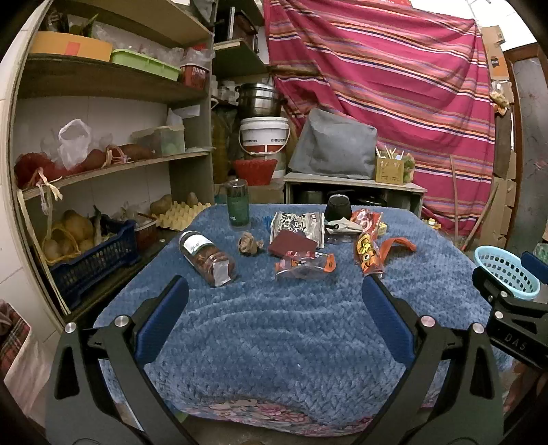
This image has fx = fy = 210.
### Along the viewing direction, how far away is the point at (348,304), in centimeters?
Around 27.3cm.

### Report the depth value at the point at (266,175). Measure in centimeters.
104.6cm, roughly.

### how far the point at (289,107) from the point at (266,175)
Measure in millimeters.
I get 614mm.

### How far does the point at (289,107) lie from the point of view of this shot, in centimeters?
I'd say 130.7cm.

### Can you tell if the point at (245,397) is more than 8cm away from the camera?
yes

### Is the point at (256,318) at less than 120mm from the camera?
no

